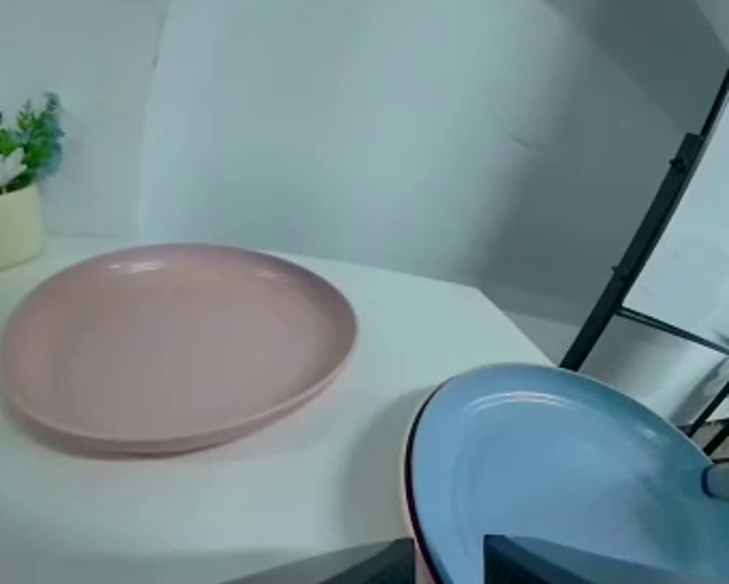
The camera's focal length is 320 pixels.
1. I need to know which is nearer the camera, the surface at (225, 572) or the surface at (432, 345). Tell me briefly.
The surface at (225, 572) is the nearer one.
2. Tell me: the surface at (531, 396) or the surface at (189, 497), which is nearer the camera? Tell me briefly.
The surface at (189, 497) is in front.
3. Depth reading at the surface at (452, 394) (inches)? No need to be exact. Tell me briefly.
Around 7 in.
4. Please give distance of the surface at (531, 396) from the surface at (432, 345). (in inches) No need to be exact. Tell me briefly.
I get 6 in.
